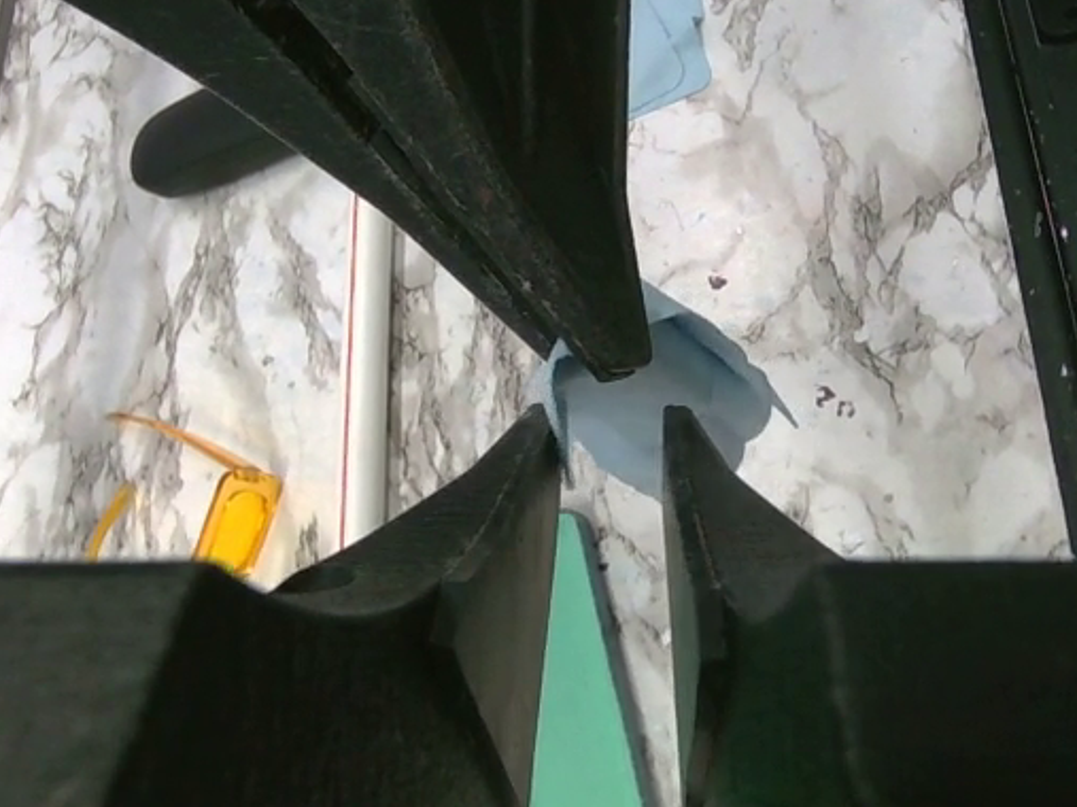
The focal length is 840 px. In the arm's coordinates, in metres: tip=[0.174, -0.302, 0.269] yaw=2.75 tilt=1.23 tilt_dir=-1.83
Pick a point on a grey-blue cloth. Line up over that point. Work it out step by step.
Grey-blue cloth: at (699, 372)
Spot straight below the gripper: (610, 425)
Gap right in the picture ≈ 0.015 m
Gap up in the picture ≈ 0.011 m
Picture right, in the arm's axes = (cos(yaw), sin(yaw)) = (cos(2.75), sin(2.75)) = (-0.924, 0.382)
Picture up, in the arm's axes = (-sin(yaw), cos(yaw)) = (-0.382, -0.924)
Move = gap right · picture right + gap up · picture up = 0.015 · (-0.924, 0.382) + 0.011 · (-0.382, -0.924) = (-0.018, -0.004) m
Goal = tip + move = (0.174, -0.302) + (-0.018, -0.004) = (0.156, -0.306) m
Length of the move = √((-0.018)² + (-0.004)²) = 0.018 m
Lined up already (within 0.02 m)? 0.018 < 0.02, so yes
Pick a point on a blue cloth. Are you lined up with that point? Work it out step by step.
Blue cloth: at (668, 66)
Spot straight below the gripper: (610, 425)
Gap right in the picture ≈ -0.065 m (as if seen from straight overhead; perspective puts the point's pixel right of the landing spot)
Gap up in the picture ≈ 0.254 m
Picture right, in the arm's axes = (cos(yaw), sin(yaw)) = (cos(2.75), sin(2.75)) = (-0.924, 0.382)
Picture up, in the arm's axes = (-sin(yaw), cos(yaw)) = (-0.382, -0.924)
Move = gap right · picture right + gap up · picture up = -0.065 · (-0.924, 0.382) + 0.254 · (-0.382, -0.924) = (-0.037, -0.260) m
Goal = tip + move = (0.174, -0.302) + (-0.037, -0.260) = (0.137, -0.562) m
Length of the move = √((-0.037)² + (-0.260)²) = 0.263 m
Lined up (within 0.02 m)? 0.263 ≥ 0.02, so no
